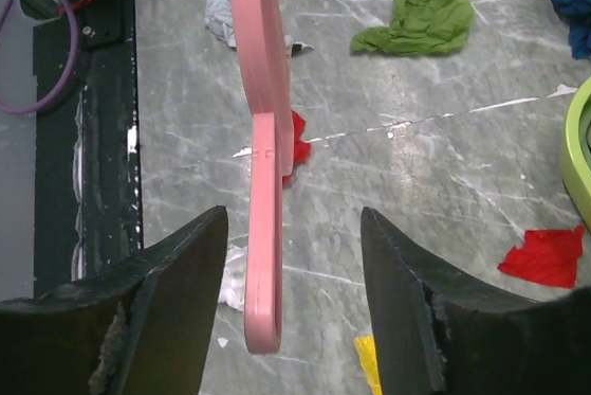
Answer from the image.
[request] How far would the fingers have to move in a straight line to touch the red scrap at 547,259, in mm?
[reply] 289 mm.
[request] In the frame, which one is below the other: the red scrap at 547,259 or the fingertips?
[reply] The red scrap at 547,259.
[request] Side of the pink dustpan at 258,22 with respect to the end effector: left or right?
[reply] Left.
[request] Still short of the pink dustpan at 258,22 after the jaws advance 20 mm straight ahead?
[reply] Yes.
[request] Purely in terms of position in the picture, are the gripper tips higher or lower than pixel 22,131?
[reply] Lower.
